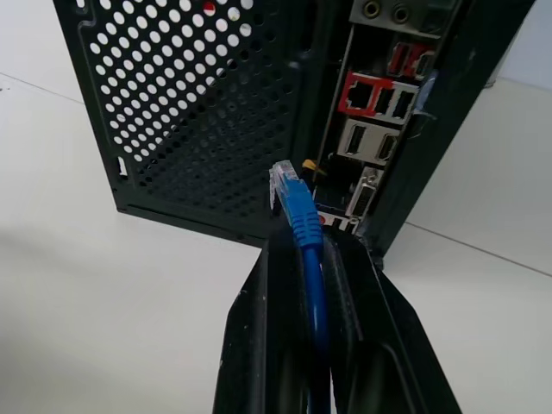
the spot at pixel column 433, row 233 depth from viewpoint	26 cm
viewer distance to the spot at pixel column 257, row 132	18 cm
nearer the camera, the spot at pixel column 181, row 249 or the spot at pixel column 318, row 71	the spot at pixel column 318, row 71
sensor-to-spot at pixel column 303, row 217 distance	9 cm
